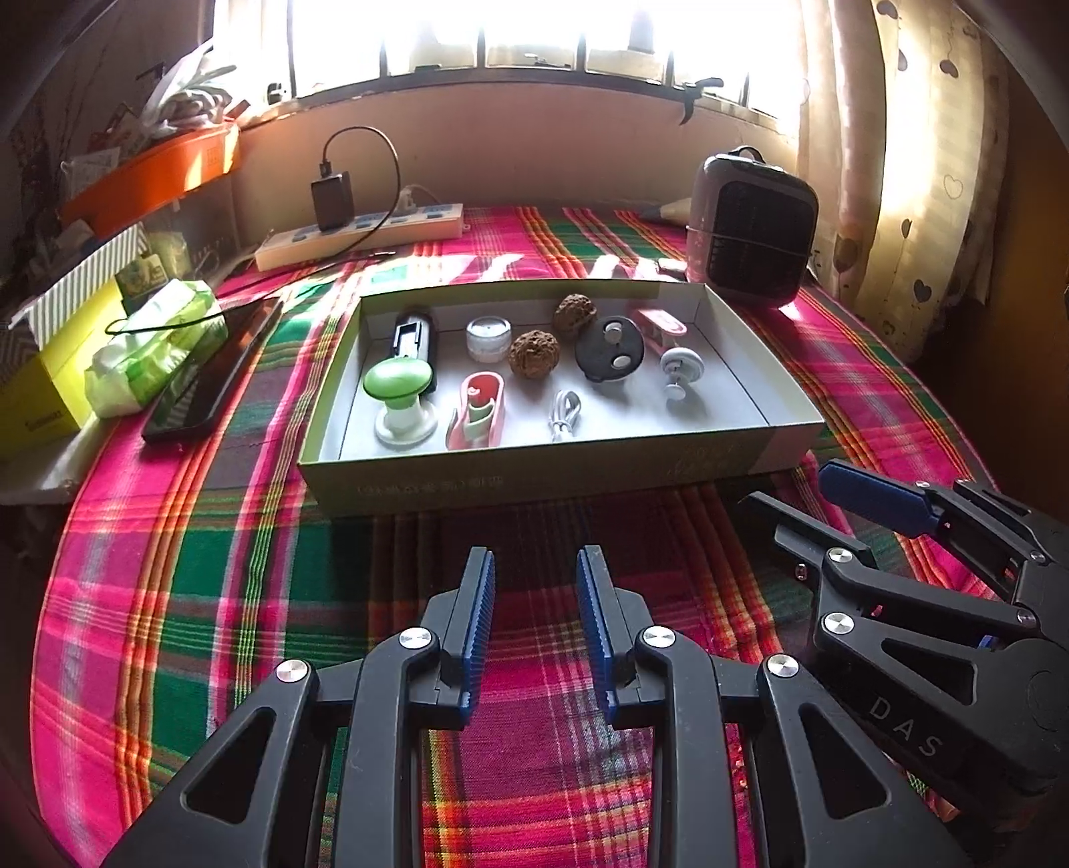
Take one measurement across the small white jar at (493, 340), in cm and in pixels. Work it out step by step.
Physical size ~ 2.6 cm
Opposite edges: (466, 340), (511, 340)
Size in the image = 511 - 466 = 45 px
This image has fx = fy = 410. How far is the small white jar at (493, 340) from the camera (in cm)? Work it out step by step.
Depth = focal length * physical size / size in the image = 410 * 2.6 / 45 = 23.7 cm
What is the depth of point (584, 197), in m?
0.528
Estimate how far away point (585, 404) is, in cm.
21.9
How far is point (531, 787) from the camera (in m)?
0.101
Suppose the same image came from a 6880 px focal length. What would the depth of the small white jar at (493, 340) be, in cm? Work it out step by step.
Depth = focal length * physical size / size in the image = 6880 * 2.6 / 45 = 397.5 cm
